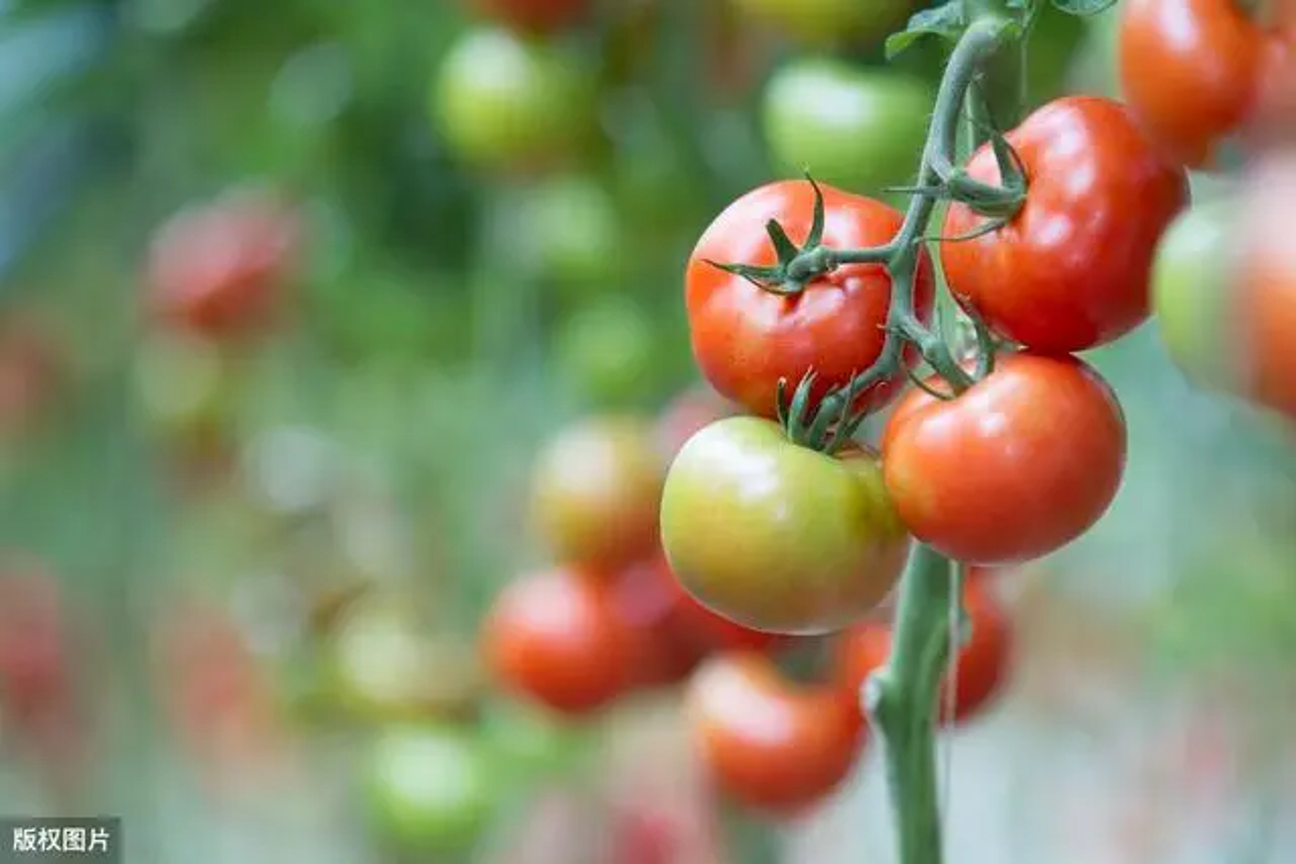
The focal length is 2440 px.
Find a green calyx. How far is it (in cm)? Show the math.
Pixel: (790, 255)
Endpoints: (756, 286), (823, 227)
Size in pixels = sqrt((823 - 756)^2 + (286 - 227)^2) = 89 px
Actual size ≈ 2.4 cm
Distance from the camera = focal length * actual size / size in pixels = 2440 * 2.4 / 89 = 65.8 cm
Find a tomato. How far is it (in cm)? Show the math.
Pixel: (1068, 229)
Endpoints: (1011, 338), (1126, 112)
Size in pixels = sqrt((1126 - 1011)^2 + (338 - 112)^2) = 254 px
Actual size ≈ 6.7 cm
Distance from the camera = focal length * actual size / size in pixels = 2440 * 6.7 / 254 = 64.4 cm
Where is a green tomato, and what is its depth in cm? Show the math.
Pixel: (780, 529)
Endpoints: (667, 480), (898, 577)
Size in pixels = sqrt((898 - 667)^2 + (577 - 480)^2) = 251 px
Actual size ≈ 6.8 cm
Distance from the camera = focal length * actual size / size in pixels = 2440 * 6.8 / 251 = 66.1 cm
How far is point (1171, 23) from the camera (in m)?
0.608
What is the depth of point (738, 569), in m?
0.657
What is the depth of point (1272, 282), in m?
0.560
